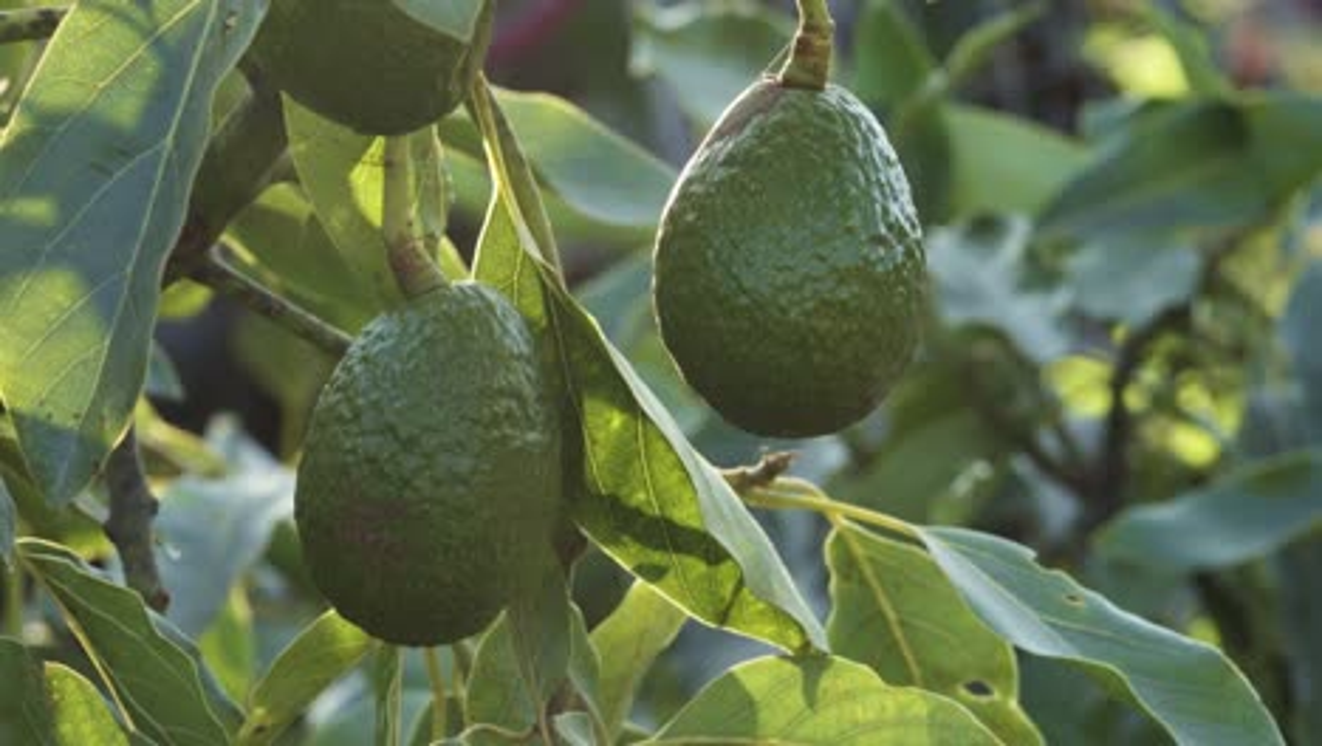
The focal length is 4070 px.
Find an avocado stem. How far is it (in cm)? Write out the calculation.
Position in the image: (402, 224)
Endpoints: (388, 139), (416, 295)
Size in the image = √((416 − 388)² + (295 − 139)²) = 158 px
True size ≈ 4.4 cm
Depth = focal length × true size ÷ size in the image = 4070 × 4.4 ÷ 158 = 113.3 cm
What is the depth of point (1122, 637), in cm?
124.0
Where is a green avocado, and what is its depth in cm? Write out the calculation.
Position in the image: (792, 264)
Endpoints: (786, 436), (798, 89)
Size in the image = √((798 − 786)² + (436 − 89)²) = 347 px
True size ≈ 9.4 cm
Depth = focal length × true size ÷ size in the image = 4070 × 9.4 ÷ 347 = 110.3 cm
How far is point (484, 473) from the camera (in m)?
1.070
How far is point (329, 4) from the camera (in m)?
1.046
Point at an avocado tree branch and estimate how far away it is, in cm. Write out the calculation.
Position in the image: (134, 521)
Endpoints: (120, 442), (151, 606)
Size in the image = √((151 − 120)² + (606 − 442)²) = 167 px
True size ≈ 5.2 cm
Depth = focal length × true size ÷ size in the image = 4070 × 5.2 ÷ 167 = 126.7 cm
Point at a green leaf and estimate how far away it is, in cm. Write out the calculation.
Position in the image: (639, 447)
Endpoints: (475, 103), (781, 645)
Size in the image = √((781 − 475)² + (645 − 103)²) = 622 px
True size ≈ 17.1 cm
Depth = focal length × true size ÷ size in the image = 4070 × 17.1 ÷ 622 = 111.9 cm
